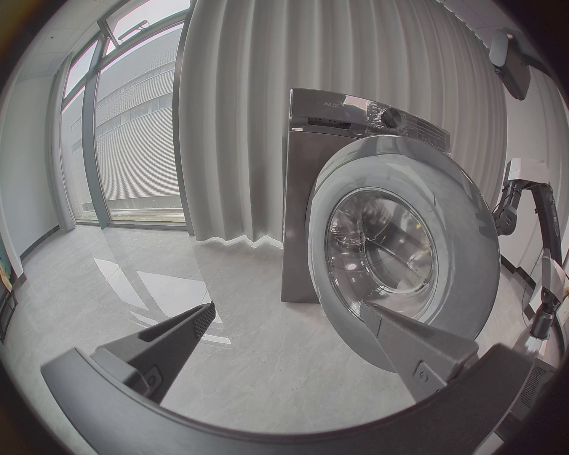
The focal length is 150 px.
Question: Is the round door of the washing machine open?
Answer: Yes, the round door is open.

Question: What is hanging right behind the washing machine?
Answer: A long pale curtain hangs behind the washing machine.

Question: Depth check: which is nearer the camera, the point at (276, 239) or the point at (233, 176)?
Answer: the point at (233, 176)

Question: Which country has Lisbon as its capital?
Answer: Portugal

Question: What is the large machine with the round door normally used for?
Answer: It is normally used for washing clothes.

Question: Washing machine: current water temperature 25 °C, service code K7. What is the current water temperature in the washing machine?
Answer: 25 °C

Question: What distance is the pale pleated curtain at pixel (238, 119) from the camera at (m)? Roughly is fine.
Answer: roughly 0.79 metres

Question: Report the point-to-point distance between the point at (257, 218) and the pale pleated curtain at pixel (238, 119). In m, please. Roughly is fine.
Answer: roughly 0.65 metres

